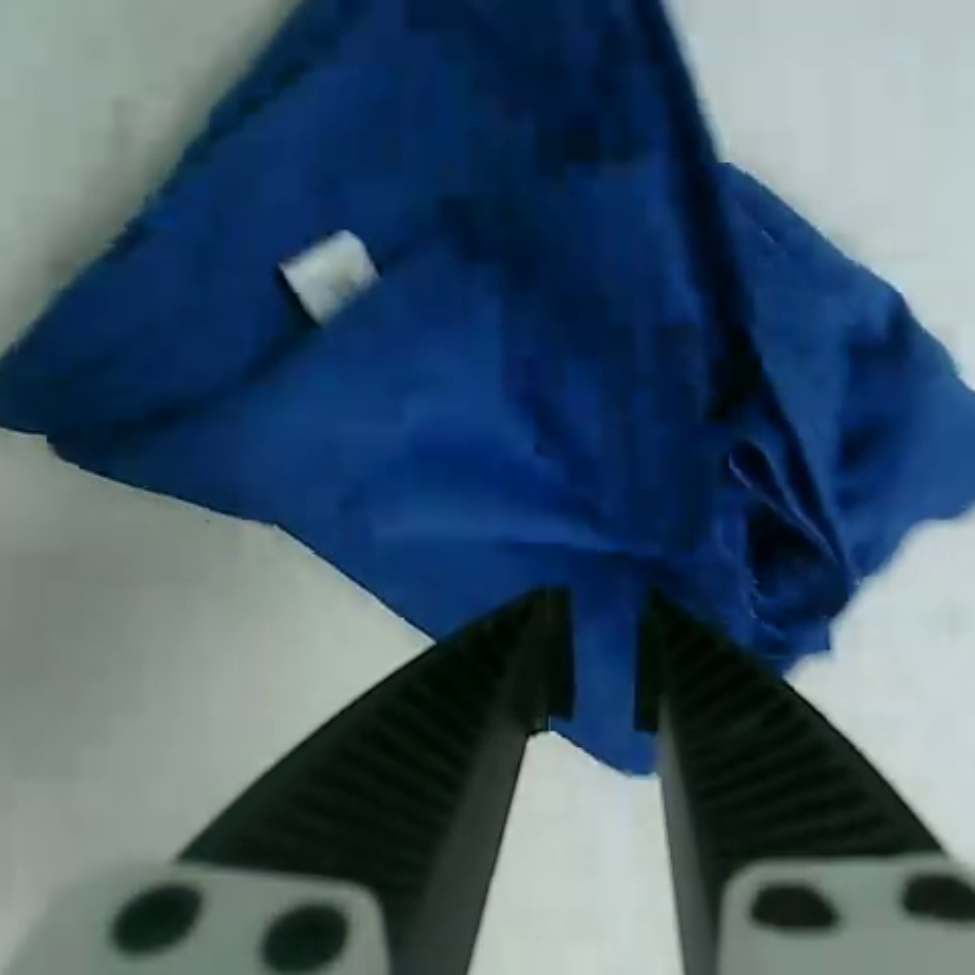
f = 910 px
* **the small white tag at 330,275_width (millimetres):** 18
* **sensor-to-blue shirt at 500,366 distance (millimetres):** 203
* **spatial distance the small white tag at 330,275 to the blue shirt at 500,366 (millimetres):** 41
